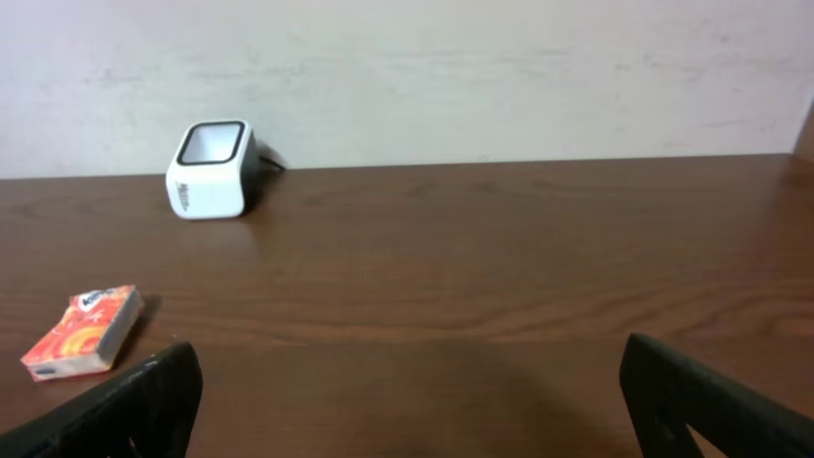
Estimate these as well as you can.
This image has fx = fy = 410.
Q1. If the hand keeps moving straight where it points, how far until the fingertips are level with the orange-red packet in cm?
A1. 15.5 centimetres

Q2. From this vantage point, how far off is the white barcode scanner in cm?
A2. 47.3 centimetres

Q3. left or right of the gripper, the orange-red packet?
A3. left

